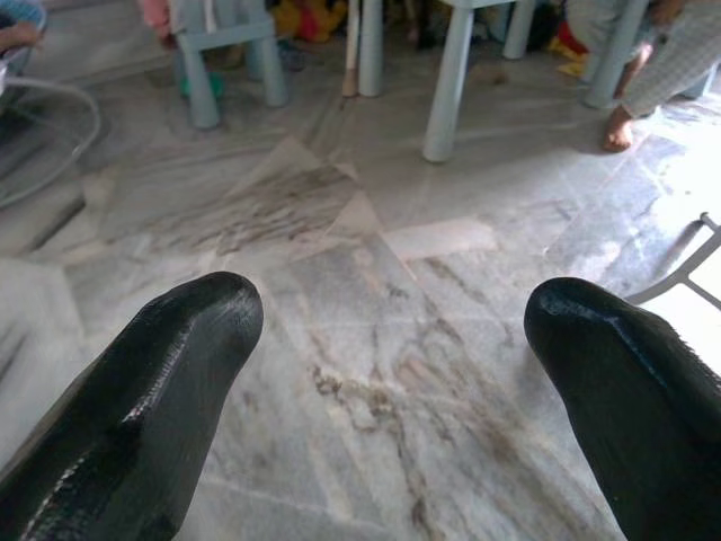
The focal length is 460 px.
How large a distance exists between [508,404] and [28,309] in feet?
3.31

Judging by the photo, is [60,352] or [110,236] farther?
[110,236]

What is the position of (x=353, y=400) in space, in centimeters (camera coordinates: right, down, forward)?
(-2.3, 24.1, 85.3)

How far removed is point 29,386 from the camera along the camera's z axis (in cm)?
86.3

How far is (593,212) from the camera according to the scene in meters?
1.20

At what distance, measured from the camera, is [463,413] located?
842mm

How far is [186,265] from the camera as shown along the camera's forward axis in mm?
1061

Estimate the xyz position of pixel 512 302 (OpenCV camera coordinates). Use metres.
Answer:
(0.319, 0.069, 1.002)

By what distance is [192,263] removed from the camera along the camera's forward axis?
1067mm

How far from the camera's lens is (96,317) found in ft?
3.16

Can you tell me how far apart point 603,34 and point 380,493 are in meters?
1.46

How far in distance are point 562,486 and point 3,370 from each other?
104.9cm

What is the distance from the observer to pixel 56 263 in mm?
1066

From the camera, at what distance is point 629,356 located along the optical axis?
0.07m

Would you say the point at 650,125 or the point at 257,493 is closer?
the point at 257,493

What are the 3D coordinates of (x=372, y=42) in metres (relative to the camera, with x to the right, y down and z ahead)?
(0.021, -0.721, 1.439)

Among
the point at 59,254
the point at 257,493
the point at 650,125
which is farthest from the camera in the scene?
the point at 650,125

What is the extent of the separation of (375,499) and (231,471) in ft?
0.81

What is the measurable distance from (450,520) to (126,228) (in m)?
0.98

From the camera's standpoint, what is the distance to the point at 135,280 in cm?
103.2

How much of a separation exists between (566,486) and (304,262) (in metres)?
0.68

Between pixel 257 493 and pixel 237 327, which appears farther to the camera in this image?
pixel 257 493

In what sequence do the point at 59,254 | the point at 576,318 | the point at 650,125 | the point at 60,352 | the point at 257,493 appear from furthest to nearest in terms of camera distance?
the point at 650,125, the point at 59,254, the point at 60,352, the point at 257,493, the point at 576,318
